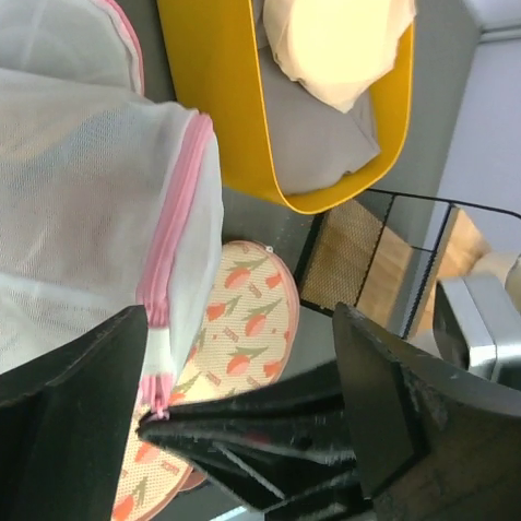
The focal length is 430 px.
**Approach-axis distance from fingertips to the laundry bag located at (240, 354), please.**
0.136 m

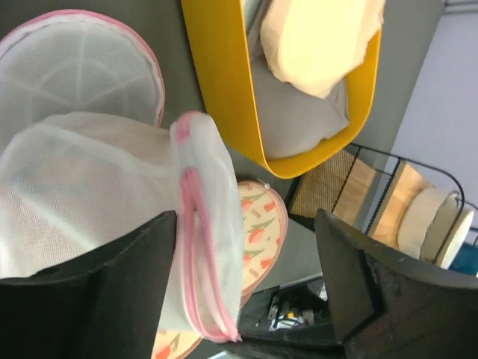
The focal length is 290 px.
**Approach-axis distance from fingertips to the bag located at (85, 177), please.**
0.036 m

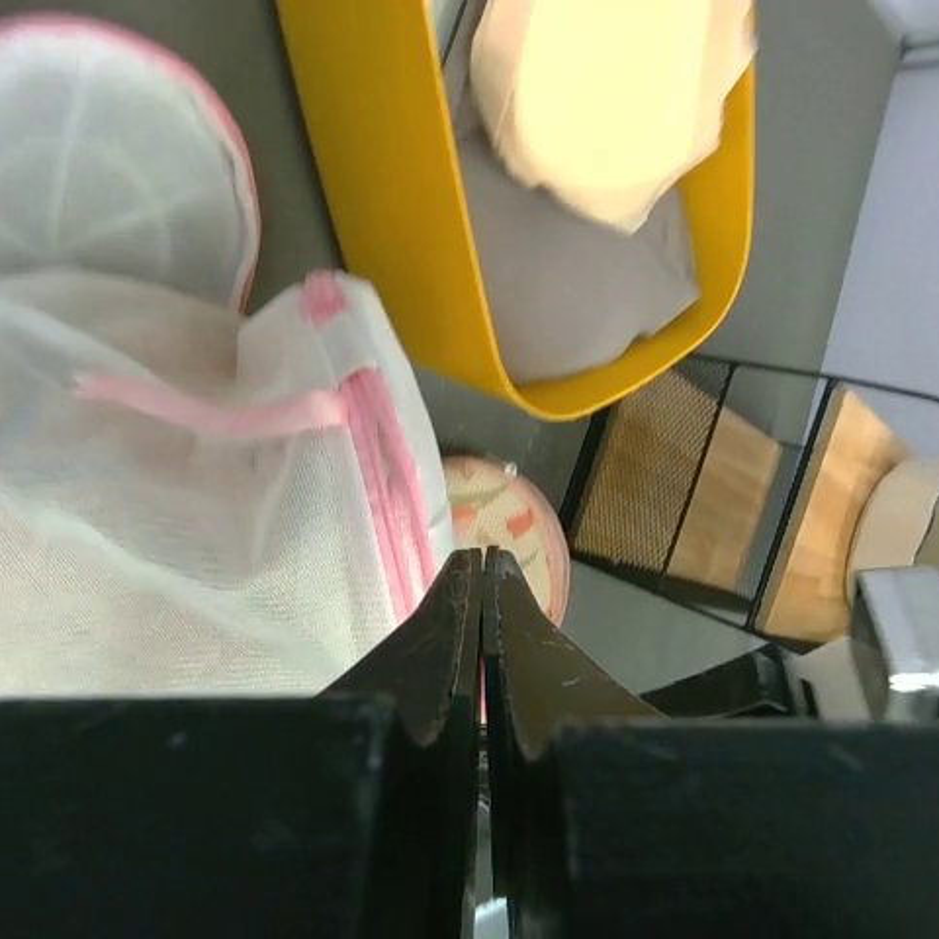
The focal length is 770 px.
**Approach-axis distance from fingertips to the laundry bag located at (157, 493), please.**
0.052 m

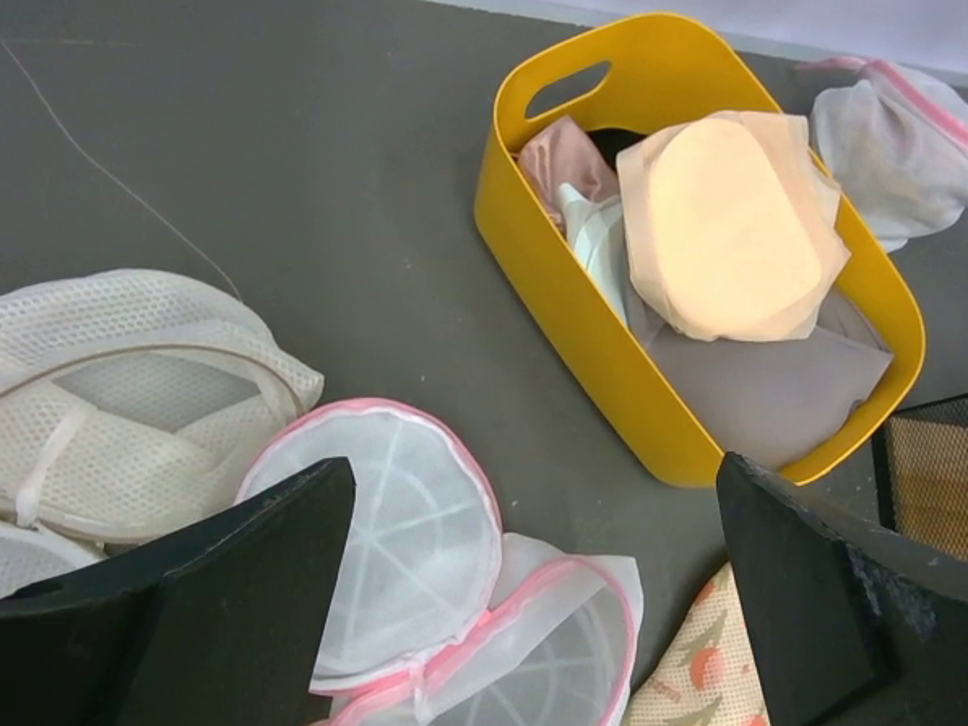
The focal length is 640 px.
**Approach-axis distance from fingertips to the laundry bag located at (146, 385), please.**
0.158 m

